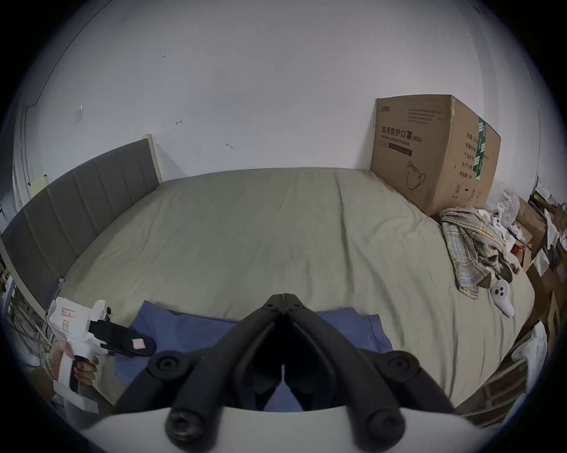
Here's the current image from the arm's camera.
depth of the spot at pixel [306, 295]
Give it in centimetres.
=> That's 28.8 cm.
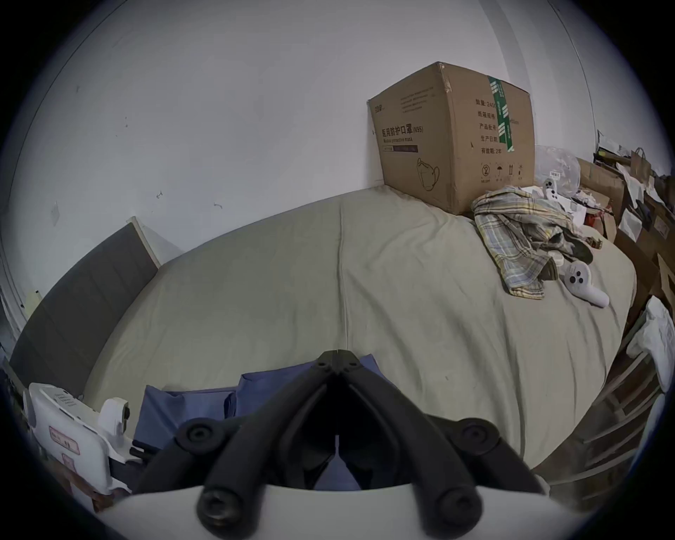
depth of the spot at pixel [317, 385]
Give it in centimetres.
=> That's 7.4 cm.
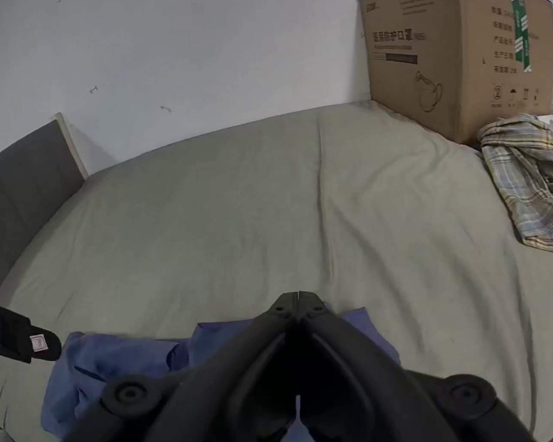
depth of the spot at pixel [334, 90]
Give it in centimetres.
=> That's 94.8 cm.
